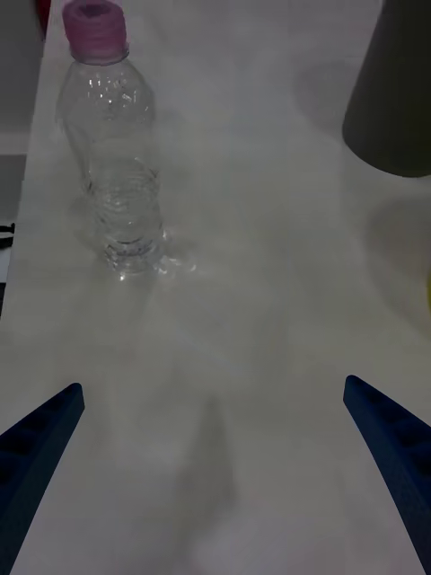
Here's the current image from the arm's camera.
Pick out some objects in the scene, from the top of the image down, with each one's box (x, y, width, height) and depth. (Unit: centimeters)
- clear plastic bottle: [57, 0, 106, 273]; 20.9 cm
- dark gray cup: [343, 0, 88, 177]; 42.6 cm

